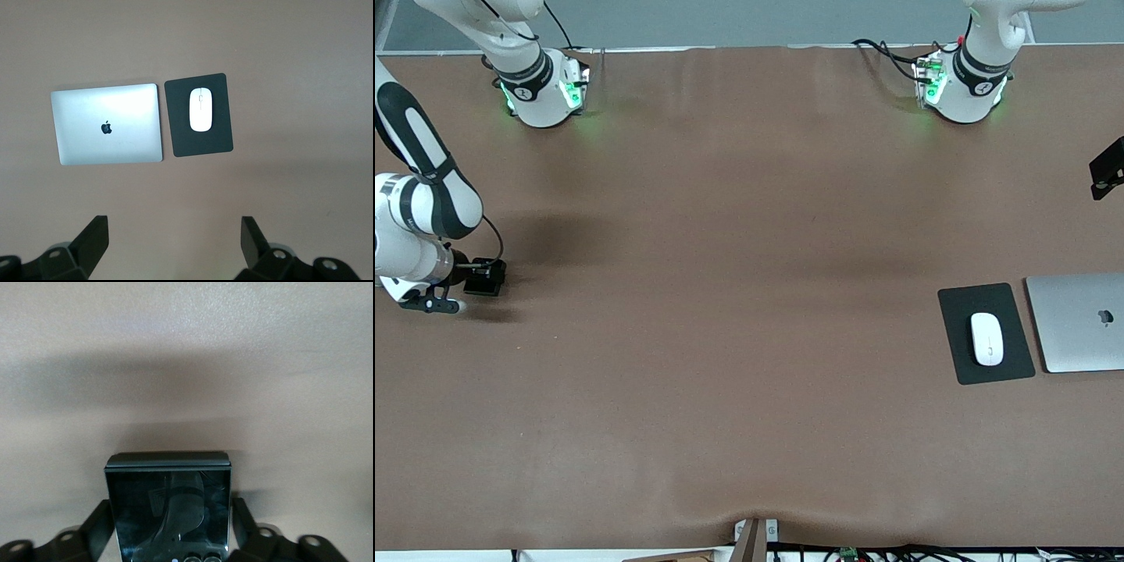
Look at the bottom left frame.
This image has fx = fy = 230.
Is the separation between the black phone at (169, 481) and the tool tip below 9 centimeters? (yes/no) yes
